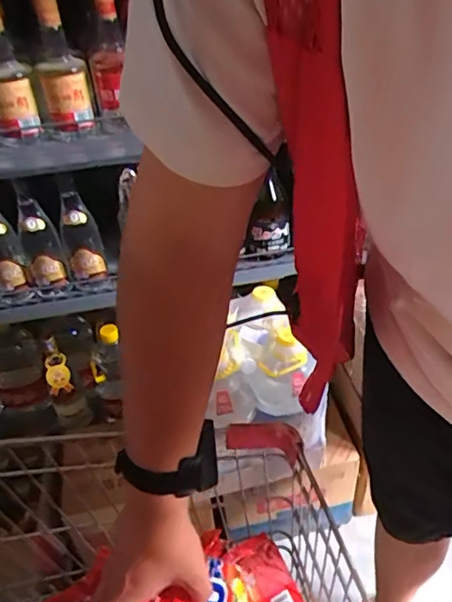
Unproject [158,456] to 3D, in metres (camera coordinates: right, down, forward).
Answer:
(-0.058, 0.133, 0.443)

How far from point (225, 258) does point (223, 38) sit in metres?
0.176

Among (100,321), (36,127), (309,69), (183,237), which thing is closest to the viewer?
(309,69)

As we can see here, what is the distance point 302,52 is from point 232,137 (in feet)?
0.236

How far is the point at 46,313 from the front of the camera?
1.107m

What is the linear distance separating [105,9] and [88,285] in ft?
1.639

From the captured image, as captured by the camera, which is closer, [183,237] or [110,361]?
[183,237]

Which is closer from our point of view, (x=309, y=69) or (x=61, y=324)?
(x=309, y=69)

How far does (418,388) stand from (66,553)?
31.86 inches

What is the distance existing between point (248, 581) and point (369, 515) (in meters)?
0.678

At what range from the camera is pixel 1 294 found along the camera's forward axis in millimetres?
1054

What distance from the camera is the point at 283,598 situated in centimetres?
61.0

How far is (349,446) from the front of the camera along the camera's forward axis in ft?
3.574

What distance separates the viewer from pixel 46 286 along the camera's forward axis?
1.075 m

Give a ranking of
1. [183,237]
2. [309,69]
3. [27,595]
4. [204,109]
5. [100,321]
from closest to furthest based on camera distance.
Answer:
[309,69] < [204,109] < [183,237] < [27,595] < [100,321]

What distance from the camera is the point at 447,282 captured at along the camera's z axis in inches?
13.70

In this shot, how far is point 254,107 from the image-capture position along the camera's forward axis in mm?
316

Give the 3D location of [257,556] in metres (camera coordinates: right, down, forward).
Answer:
(0.039, 0.323, 0.647)

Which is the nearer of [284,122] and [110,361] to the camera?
[284,122]

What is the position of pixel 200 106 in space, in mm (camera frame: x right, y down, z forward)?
(-15, -114, 312)

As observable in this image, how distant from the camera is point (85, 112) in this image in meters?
0.887

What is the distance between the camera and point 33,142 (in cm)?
93.4

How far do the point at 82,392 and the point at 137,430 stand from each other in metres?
0.910
